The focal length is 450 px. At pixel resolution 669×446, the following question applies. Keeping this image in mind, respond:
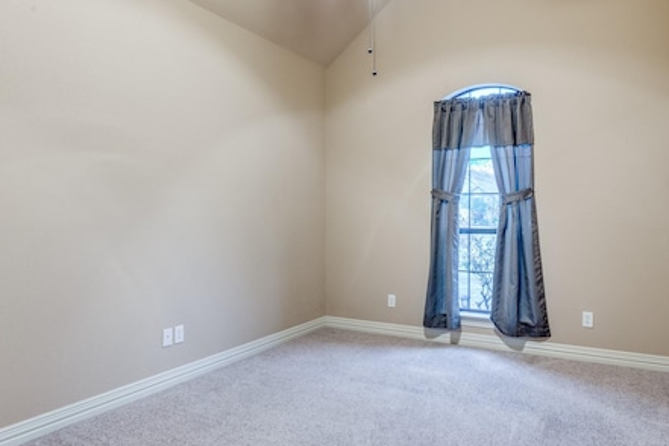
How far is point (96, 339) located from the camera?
8.99ft

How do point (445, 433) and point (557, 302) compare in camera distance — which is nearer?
point (445, 433)

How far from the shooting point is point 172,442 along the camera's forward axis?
238 centimetres

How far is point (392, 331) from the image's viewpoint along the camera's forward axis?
422 centimetres

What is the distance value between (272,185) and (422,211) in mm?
1342

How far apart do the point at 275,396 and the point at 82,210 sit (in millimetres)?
1560

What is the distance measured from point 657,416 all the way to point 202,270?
2964mm

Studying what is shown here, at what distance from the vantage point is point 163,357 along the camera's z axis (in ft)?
10.2

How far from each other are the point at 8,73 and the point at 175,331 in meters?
1.76

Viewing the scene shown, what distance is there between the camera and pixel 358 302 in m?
4.41

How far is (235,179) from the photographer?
3.57 m

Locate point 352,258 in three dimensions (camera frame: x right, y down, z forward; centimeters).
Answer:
(19, 34, 443)

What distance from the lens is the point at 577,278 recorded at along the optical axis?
3381 millimetres

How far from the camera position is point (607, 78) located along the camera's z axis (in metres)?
3.21

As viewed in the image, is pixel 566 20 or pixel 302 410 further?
pixel 566 20

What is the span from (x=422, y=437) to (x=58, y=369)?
1.94m

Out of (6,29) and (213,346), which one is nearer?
(6,29)

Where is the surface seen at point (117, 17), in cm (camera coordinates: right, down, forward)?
(-128, -123, 277)

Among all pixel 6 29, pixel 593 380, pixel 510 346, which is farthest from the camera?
pixel 510 346

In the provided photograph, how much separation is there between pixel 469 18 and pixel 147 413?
3.75 meters

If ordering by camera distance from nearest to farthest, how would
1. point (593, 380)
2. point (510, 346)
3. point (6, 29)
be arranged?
point (6, 29) → point (593, 380) → point (510, 346)

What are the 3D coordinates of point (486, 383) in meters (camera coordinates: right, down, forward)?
(1.02, 1.07, 3.00)

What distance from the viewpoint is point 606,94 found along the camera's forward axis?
322 centimetres
